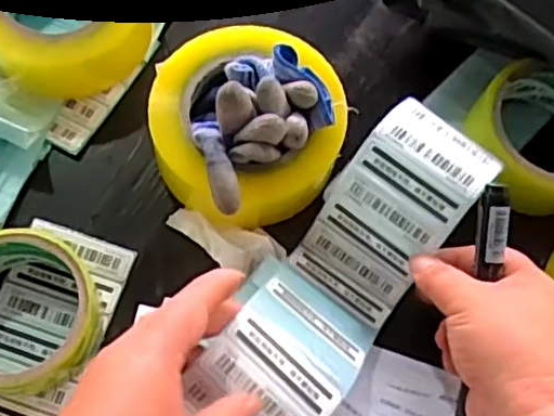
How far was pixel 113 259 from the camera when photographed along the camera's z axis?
0.44 meters

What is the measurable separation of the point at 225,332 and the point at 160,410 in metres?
0.07

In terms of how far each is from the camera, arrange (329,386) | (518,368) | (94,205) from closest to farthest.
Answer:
(518,368) < (329,386) < (94,205)

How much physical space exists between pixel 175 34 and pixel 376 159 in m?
0.19

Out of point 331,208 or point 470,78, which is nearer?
point 331,208

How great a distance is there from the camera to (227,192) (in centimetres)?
40.0

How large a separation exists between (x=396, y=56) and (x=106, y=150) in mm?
225

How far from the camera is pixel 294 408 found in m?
0.36

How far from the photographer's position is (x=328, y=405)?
36.7 cm

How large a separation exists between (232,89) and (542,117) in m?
0.24

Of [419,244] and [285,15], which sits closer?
[419,244]

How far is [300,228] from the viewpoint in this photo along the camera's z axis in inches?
17.83

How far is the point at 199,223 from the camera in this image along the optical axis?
17.42 inches

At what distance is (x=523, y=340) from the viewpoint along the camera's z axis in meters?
0.34

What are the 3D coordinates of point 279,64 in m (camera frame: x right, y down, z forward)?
(0.002, -0.087, 0.421)

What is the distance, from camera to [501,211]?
38.1cm

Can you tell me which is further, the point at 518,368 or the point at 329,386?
the point at 329,386

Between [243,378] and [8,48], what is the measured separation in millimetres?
260

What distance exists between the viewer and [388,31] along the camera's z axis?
527mm

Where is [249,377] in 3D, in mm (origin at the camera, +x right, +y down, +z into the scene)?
(-14, 88, 360)

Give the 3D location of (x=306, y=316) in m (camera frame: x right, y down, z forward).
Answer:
(0.017, 0.063, 0.400)

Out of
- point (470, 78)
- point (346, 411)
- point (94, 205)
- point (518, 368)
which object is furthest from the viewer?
point (470, 78)
